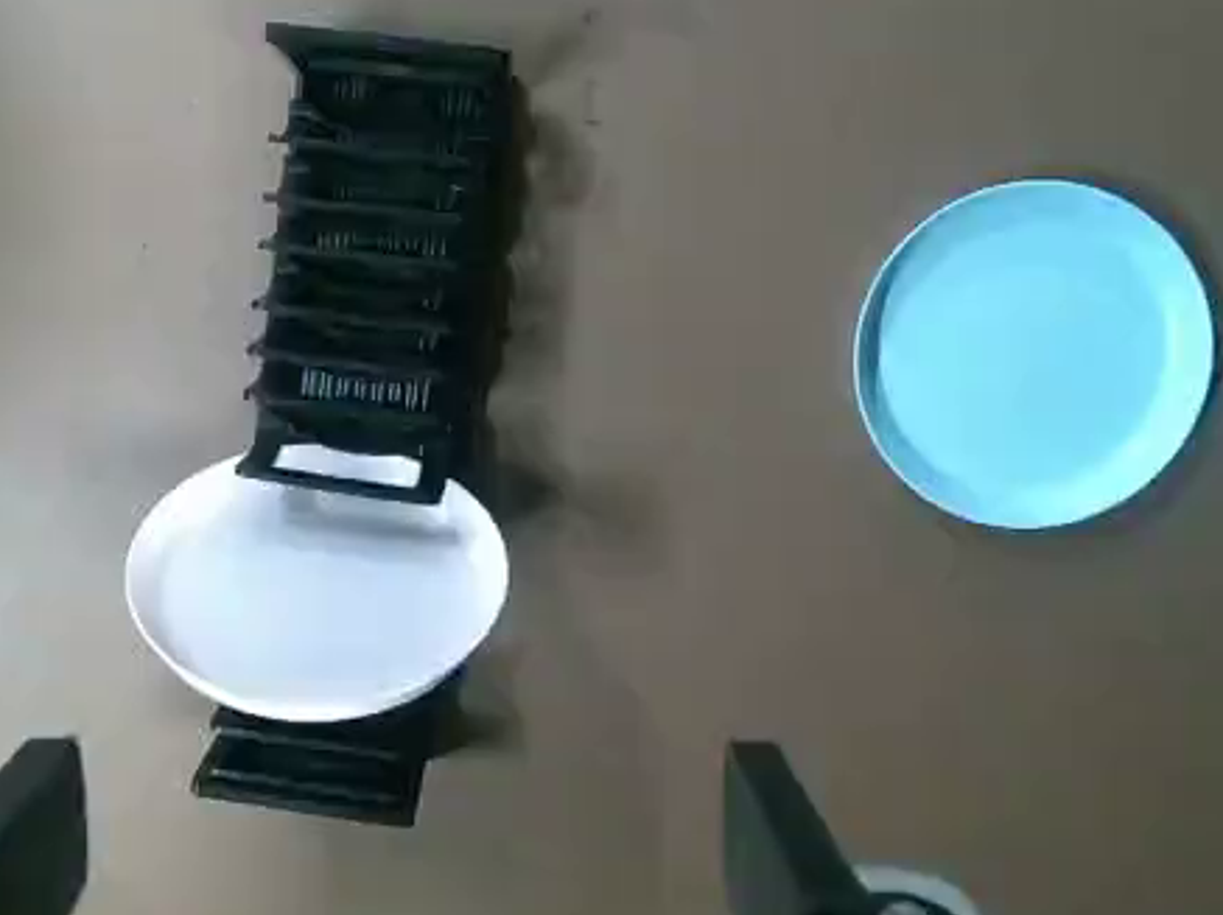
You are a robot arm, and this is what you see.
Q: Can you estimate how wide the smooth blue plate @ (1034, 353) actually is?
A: around 18.6 cm
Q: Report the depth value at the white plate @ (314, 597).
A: around 54.3 cm
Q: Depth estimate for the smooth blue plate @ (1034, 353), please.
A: around 58.5 cm
